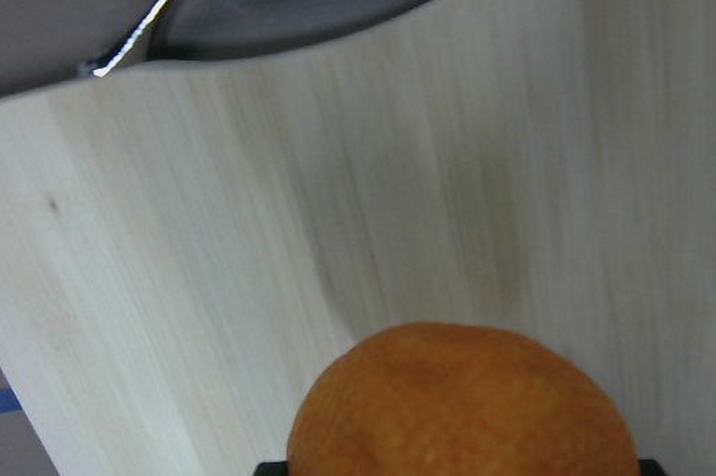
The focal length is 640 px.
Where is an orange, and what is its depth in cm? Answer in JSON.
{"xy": [456, 454], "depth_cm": 11.0}
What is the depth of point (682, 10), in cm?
14.5
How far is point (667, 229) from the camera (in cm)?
16.5
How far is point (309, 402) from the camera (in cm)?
14.1
